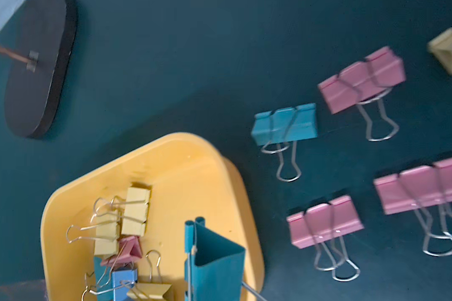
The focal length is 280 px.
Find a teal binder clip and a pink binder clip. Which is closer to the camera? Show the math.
Teal binder clip: pixel (282, 126), depth ≈ 24.6 cm
Pink binder clip: pixel (366, 81), depth ≈ 21.7 cm
Comparison: 21.7 < 24.6
Answer: pink binder clip
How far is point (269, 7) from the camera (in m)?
0.270
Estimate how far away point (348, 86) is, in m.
0.222
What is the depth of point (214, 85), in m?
0.296
